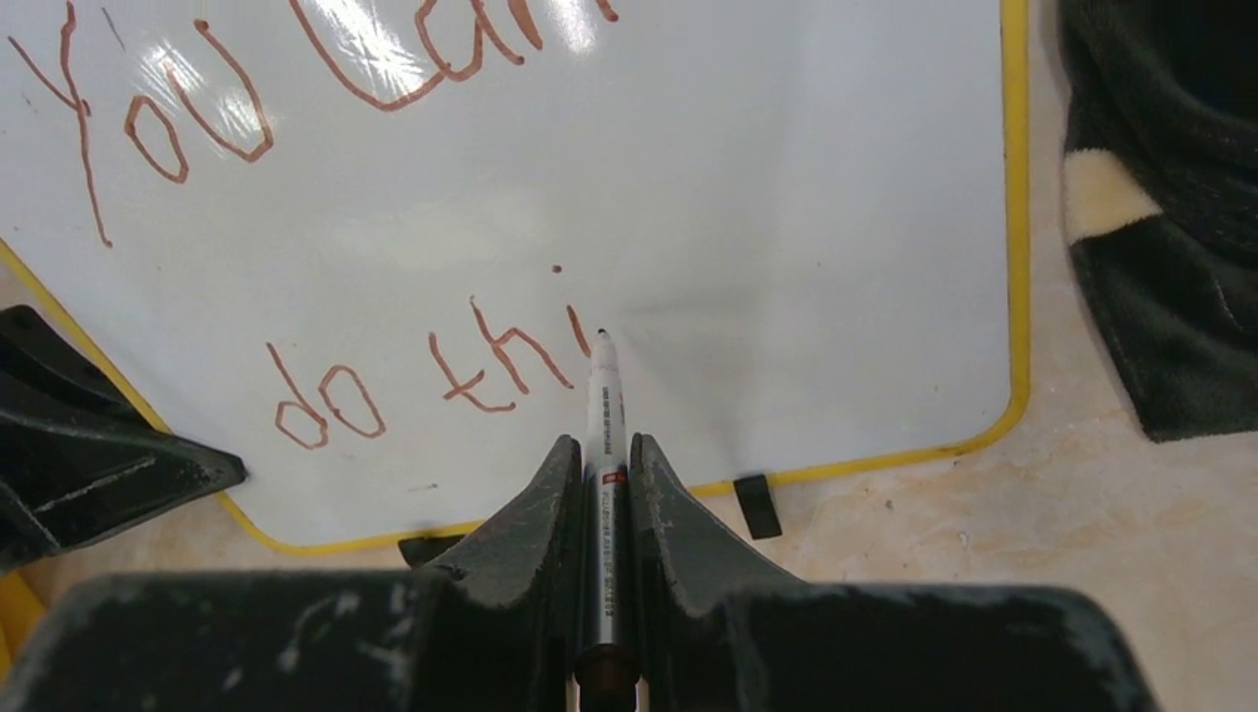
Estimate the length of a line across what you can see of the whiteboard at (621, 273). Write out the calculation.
Actual size ~ 35.4 cm
Edge pixels: (31, 273), (1009, 273)
Size in the image = 1009 - 31 = 978 px
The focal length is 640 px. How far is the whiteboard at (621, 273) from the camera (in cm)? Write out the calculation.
Depth = focal length * actual size / size in the image = 640 * 35.4 / 978 = 23.2 cm
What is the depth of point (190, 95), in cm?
20.0
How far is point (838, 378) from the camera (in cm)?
23.1
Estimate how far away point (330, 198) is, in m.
0.214
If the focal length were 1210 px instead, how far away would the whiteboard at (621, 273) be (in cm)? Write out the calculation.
Depth = focal length * actual size / size in the image = 1210 * 35.4 / 978 = 43.8 cm
